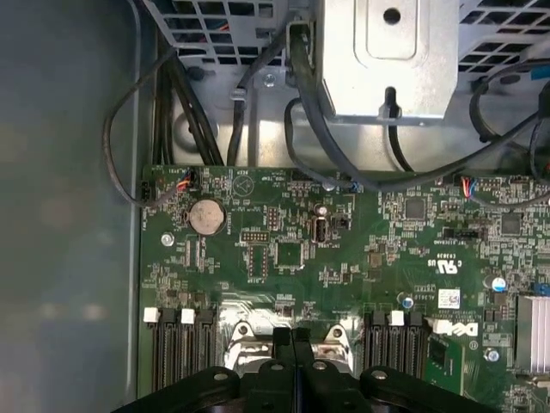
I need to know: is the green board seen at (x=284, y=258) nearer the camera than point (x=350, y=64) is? No.
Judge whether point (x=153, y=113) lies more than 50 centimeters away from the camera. No.
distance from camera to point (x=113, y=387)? 17.9 centimeters.
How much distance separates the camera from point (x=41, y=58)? 11.6 centimeters.
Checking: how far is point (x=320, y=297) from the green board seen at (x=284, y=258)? 3.2 centimeters.
